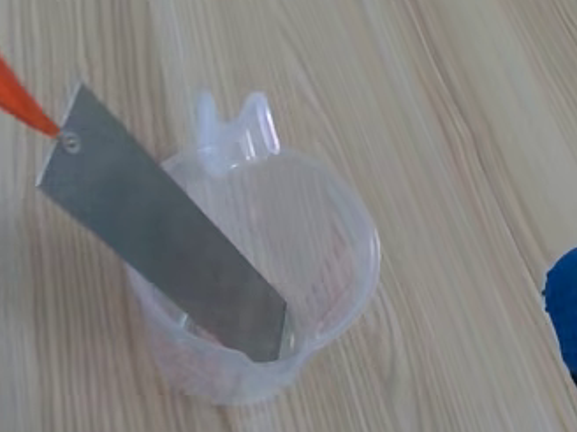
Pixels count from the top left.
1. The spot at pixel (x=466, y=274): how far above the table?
0.0in
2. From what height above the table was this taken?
12.0in
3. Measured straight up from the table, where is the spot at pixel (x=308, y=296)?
0.7in
